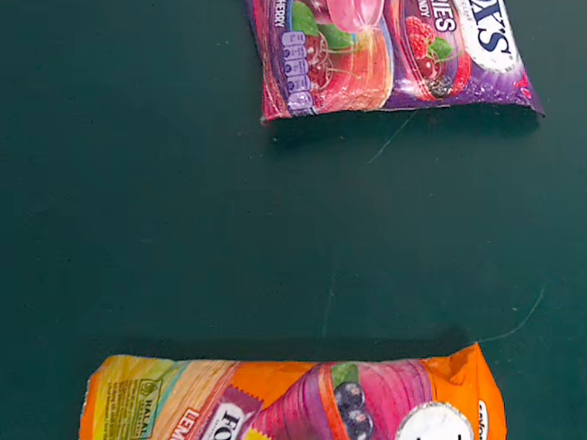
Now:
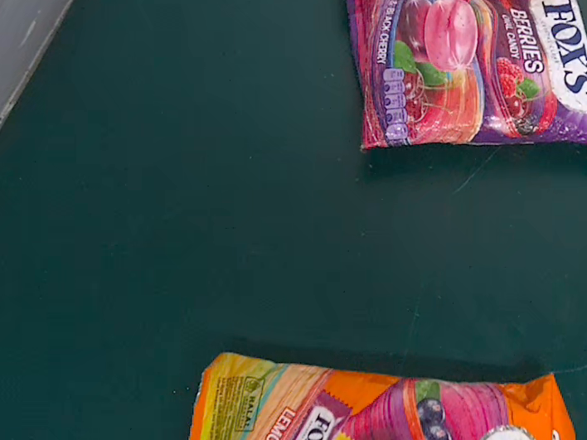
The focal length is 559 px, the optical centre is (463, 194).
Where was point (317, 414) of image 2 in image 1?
[223, 412]
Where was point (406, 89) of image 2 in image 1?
[308, 53]
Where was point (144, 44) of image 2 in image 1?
[0, 14]
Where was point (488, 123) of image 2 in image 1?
[399, 87]
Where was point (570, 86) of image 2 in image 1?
[485, 44]
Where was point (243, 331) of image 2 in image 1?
[136, 328]
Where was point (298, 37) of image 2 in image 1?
[184, 1]
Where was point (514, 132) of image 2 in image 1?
[427, 96]
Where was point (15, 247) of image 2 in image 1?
out of view
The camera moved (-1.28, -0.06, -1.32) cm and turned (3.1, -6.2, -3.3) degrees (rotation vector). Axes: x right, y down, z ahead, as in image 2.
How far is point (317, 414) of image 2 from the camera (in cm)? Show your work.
In image 1: (223, 412)
Lens distortion: small, but non-square pixels can throw off triangulation
Depth by eye ≈ 23.9 cm
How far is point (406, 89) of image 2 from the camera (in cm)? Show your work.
In image 1: (308, 53)
Lens distortion: small, but non-square pixels can throw off triangulation
Depth by eye ≈ 30.7 cm
